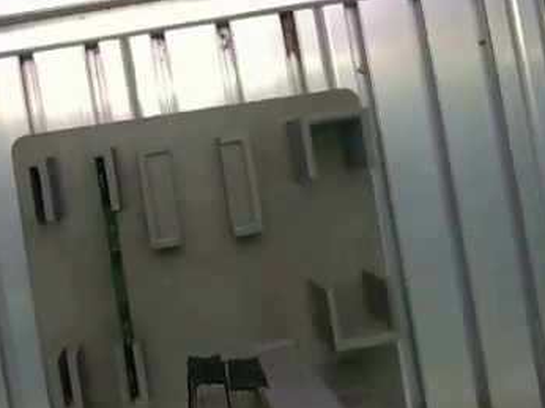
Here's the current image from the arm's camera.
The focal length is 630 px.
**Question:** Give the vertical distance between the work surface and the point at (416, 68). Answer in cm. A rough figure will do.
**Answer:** 0 centimeters.

